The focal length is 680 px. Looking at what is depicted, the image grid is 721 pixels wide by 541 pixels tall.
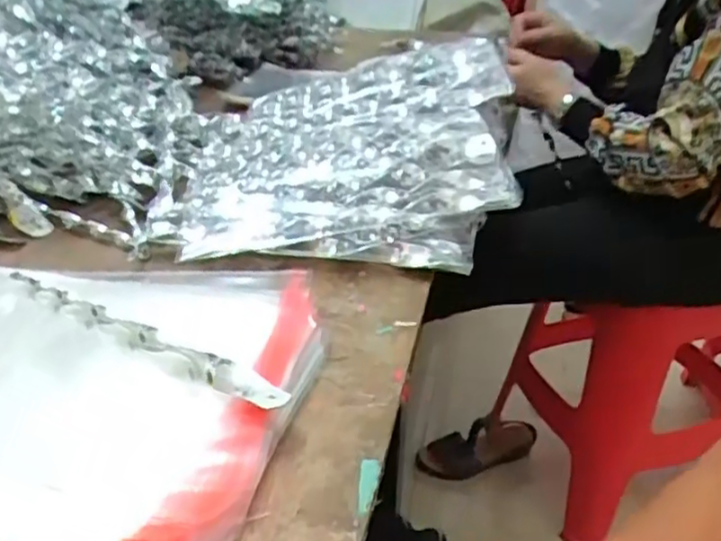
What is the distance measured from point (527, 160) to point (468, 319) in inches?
62.67

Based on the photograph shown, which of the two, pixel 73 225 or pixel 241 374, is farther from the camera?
pixel 73 225

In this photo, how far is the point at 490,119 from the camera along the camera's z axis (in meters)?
0.760

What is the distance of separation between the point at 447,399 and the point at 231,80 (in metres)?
0.908

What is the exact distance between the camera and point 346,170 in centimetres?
65.1

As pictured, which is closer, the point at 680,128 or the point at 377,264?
the point at 377,264

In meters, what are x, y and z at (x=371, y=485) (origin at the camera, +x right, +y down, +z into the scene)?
(0.007, 0.128, 0.405)

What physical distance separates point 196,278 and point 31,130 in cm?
28.8

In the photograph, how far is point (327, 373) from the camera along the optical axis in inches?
19.44

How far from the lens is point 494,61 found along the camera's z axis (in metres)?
0.791

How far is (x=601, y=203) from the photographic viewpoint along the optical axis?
0.999 metres

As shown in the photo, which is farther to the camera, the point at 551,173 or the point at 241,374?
the point at 551,173

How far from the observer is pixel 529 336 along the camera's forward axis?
4.923ft

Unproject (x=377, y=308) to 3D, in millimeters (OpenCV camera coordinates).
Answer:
(14, 32, 575)

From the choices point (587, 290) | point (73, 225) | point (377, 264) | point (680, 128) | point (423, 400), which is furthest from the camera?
point (423, 400)

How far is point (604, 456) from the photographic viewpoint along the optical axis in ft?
4.111

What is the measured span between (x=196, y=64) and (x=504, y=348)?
0.889m

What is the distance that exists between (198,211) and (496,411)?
3.315 feet

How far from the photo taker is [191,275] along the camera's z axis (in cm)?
56.3

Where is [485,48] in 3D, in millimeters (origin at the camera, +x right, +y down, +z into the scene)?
(146, -260, 800)

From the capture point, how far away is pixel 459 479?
55.32 inches

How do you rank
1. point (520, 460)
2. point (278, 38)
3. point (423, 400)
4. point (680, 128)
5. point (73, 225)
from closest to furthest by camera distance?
1. point (73, 225)
2. point (680, 128)
3. point (278, 38)
4. point (520, 460)
5. point (423, 400)

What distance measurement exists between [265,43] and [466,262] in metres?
0.801
